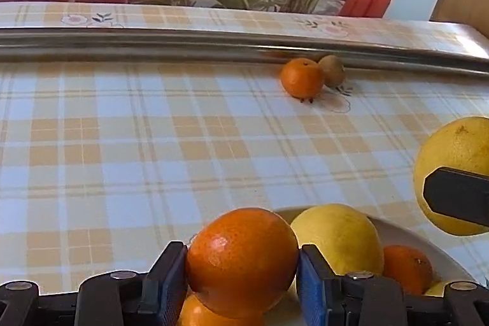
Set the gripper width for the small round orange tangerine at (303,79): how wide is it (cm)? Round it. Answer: 4
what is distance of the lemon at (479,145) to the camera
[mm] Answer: 185
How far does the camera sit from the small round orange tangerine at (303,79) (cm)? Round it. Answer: 40
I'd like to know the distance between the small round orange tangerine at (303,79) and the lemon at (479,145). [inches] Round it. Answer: 9
